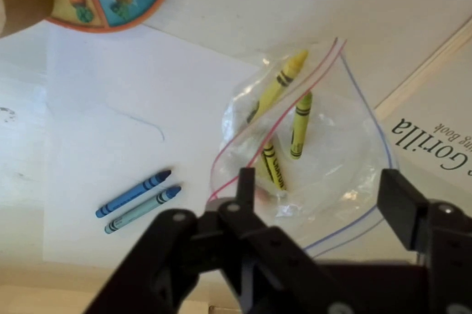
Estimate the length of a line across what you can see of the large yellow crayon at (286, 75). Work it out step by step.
Physical size ~ 6.0 cm
Edge pixels: (250, 121), (306, 50)
Size in pixels = sqrt((306 - 250)**2 + (121 - 50)**2) = 90 px
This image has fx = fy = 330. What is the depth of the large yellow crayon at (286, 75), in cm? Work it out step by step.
Distance from the camera = focal length * physical size / size in pixels = 330 * 6.0 / 90 = 22.0 cm
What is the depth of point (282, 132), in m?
0.24
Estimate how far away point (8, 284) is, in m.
0.36
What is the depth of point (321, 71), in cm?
20.8
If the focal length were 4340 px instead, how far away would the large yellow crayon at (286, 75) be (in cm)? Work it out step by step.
Distance from the camera = focal length * physical size / size in pixels = 4340 * 6.0 / 90 = 289.3 cm
